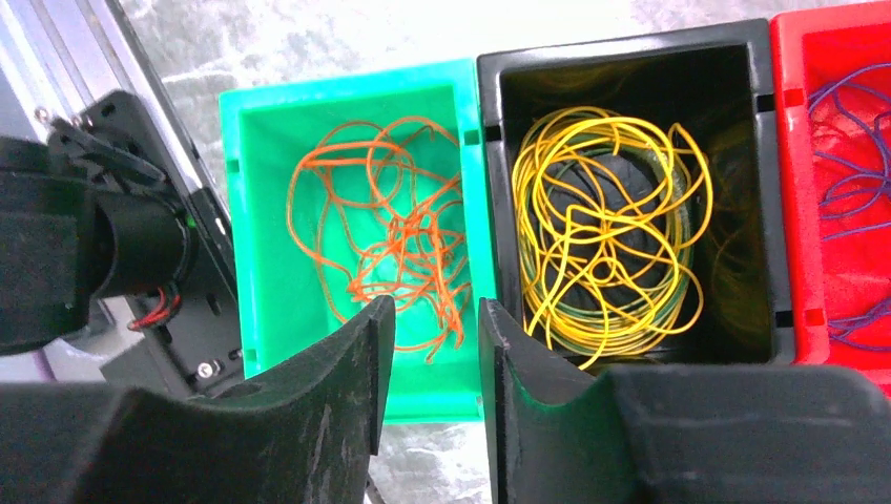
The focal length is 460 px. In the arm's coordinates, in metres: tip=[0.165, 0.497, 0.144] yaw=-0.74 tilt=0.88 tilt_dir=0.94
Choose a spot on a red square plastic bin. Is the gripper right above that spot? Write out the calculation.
Red square plastic bin: pixel (830, 41)
Where the gripper would land: (472, 281)
Error right in the image: about 0.157 m
Error up in the image: about 0.105 m
Image right, in the arm's axes = (cos(yaw), sin(yaw)) = (cos(-0.74), sin(-0.74)) = (0.738, -0.674)
Image up, in the arm's axes = (-sin(yaw), cos(yaw)) = (0.674, 0.738)
Move = error right * image right + error up * image up = 0.157 * (0.738, -0.674) + 0.105 * (0.674, 0.738) = (0.187, -0.028) m
Target = tip + move = (0.165, 0.497) + (0.187, -0.028) = (0.352, 0.469) m
Distance to move = sqrt(0.187^2 + (-0.028)^2) = 0.189 m
Lined up (within 0.02 m)? 0.189 >= 0.02, so no
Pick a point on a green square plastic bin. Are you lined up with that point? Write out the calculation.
Green square plastic bin: pixel (280, 118)
Where the gripper would land: (472, 281)
Error right in the image: about -0.087 m
Error up in the image: about 0.083 m
Image right, in the arm's axes = (cos(yaw), sin(yaw)) = (cos(-0.74), sin(-0.74)) = (0.738, -0.674)
Image up, in the arm's axes = (-sin(yaw), cos(yaw)) = (0.674, 0.738)
Move = error right * image right + error up * image up = -0.087 * (0.738, -0.674) + 0.083 * (0.674, 0.738) = (-0.008, 0.120) m
Target = tip + move = (0.165, 0.497) + (-0.008, 0.120) = (0.157, 0.617) m
Distance to move = sqrt((-0.008)^2 + 0.120^2) = 0.120 m
Lined up (within 0.02 m)? 0.120 >= 0.02, so no
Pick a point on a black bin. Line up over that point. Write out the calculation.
Black bin: pixel (688, 76)
Where the gripper would land: (472, 281)
Error right in the image: about 0.104 m
Error up in the image: about 0.097 m
Image right, in the arm's axes = (cos(yaw), sin(yaw)) = (cos(-0.74), sin(-0.74)) = (0.738, -0.674)
Image up, in the arm's axes = (-sin(yaw), cos(yaw)) = (0.674, 0.738)
Move = error right * image right + error up * image up = 0.104 * (0.738, -0.674) + 0.097 * (0.674, 0.738) = (0.142, 0.001) m
Target = tip + move = (0.165, 0.497) + (0.142, 0.001) = (0.307, 0.498) m
Distance to move = sqrt(0.142^2 + 0.001^2) = 0.142 m
Lined up before the move (within 0.02 m)? 0.142 >= 0.02, so no
